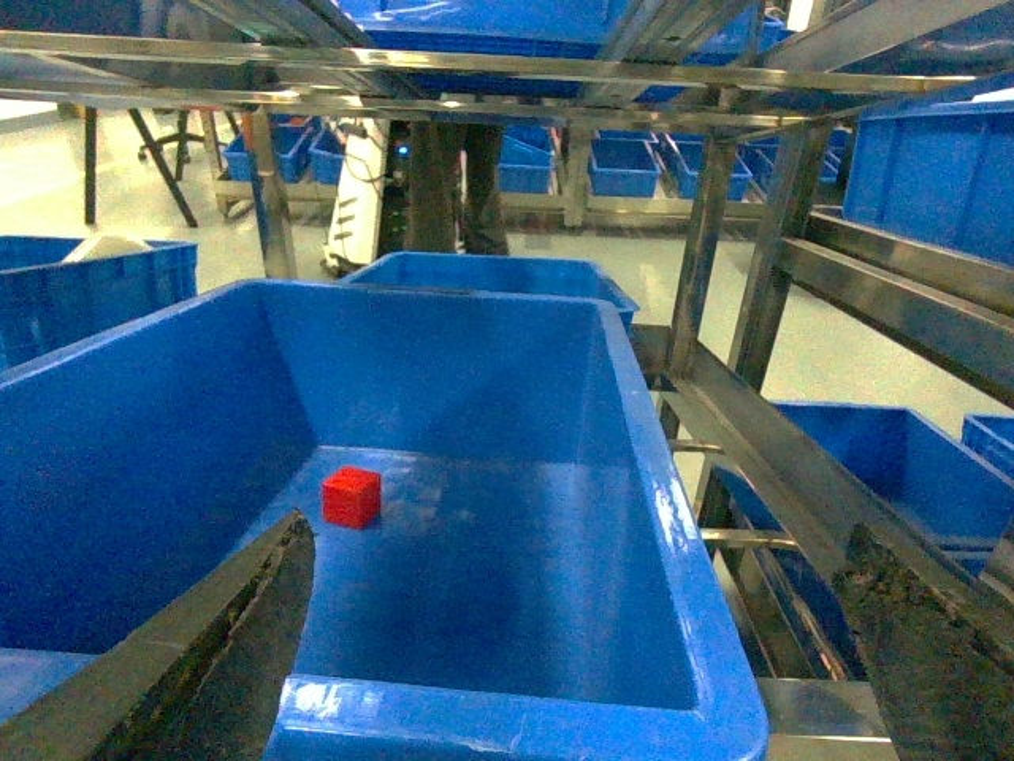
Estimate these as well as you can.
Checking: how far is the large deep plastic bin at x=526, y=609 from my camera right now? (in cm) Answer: 44.7 centimetres
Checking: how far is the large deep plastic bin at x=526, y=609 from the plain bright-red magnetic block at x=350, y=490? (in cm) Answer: 17.1 centimetres
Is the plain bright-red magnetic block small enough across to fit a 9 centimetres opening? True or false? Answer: true
